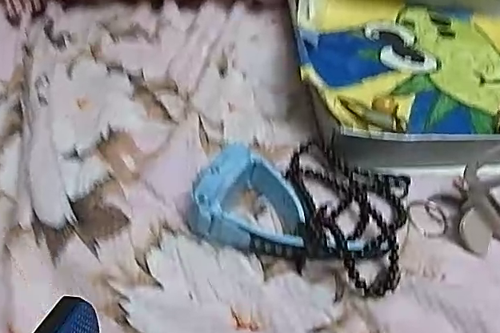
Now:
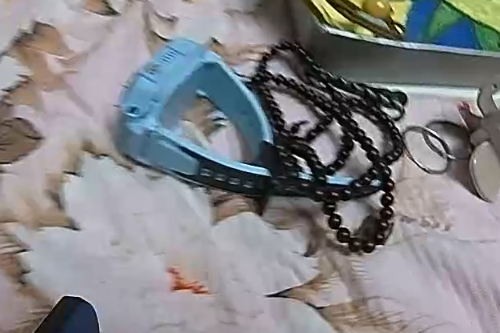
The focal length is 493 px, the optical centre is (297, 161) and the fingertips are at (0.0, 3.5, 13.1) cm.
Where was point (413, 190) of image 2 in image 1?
[416, 251]
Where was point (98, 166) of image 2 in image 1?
[175, 241]
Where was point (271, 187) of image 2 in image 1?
[306, 253]
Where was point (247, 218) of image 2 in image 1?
[289, 276]
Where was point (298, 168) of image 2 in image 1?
[326, 237]
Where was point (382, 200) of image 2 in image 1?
[389, 258]
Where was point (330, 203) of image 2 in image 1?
[350, 262]
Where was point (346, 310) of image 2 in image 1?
out of view
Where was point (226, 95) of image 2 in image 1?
[269, 186]
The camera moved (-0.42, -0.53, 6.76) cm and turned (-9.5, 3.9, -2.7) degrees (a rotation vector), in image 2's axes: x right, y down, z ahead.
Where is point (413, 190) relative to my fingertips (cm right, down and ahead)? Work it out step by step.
Same point in image 1: (416, 251)
Lens distortion: small
Corrected for the turn = (416, 251) rotated by (9.5, -3.9, 2.7) degrees = (377, 172)
Shift in x = 377 - 413 = -36 px
Pixels from centre = 377 - 297 = 80 px
Depth = (focal length * move right - pixels from centre * move ahead) / shift = (493 * (-0.42) - 80 * 6.76) / (-36) = (-207.06 - 540.8) / (-36) = -747.86 / (-36) = 20.8 cm
Right of the camera = (x - centre x) * depth / focal length = (413 - 297) * 20.8 / 493 = 4.9 cm
Down from the camera = (y - centre y) * depth / focal length = (190 - 161) * 20.8 / 493 = 1.2 cm
Offset = (right, down, depth) - fingertips = (4.9, 1.2, 20.8) - (0.0, 3.5, 13.1) = (4.9, -2.3, 7.7) cm
Would closing now pinch that exact spot? no
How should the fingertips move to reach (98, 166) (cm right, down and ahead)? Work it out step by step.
Same point in image 1: (175, 241)
Lens distortion: too large to triangulate
Depth ≈ 18.8 cm
Right of the camera ≈ -8.0 cm
Down from the camera ≈ 0.2 cm
Offset = (right, down, depth) - fingertips = (-8.0, 0.2, 18.8) - (0.0, 3.5, 13.1) = (-8.0, -3.3, 5.7) cm
Would closing now pinch that exact spot? no
